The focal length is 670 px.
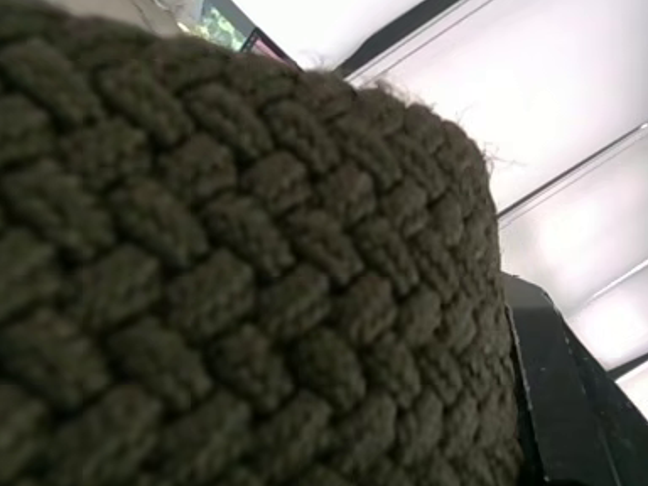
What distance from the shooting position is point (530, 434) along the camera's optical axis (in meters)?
0.06

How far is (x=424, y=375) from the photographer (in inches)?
2.26

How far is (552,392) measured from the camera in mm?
65

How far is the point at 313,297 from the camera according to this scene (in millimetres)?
56

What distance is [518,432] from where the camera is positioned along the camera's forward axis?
0.06 meters

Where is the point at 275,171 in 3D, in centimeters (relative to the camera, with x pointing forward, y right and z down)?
(5.7, -0.4, -0.6)

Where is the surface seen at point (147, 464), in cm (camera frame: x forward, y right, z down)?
(4.9, -1.3, 1.6)

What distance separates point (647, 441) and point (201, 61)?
0.06m

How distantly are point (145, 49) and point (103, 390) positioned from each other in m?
0.03

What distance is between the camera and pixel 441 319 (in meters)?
0.06

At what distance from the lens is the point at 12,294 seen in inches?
1.89

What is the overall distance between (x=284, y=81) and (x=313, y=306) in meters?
0.02

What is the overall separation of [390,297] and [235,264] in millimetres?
14

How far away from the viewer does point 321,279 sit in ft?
0.18

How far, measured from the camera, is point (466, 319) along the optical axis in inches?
2.39

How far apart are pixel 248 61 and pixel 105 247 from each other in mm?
20

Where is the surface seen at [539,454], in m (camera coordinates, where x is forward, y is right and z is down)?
(0.060, 0.020, 0.020)
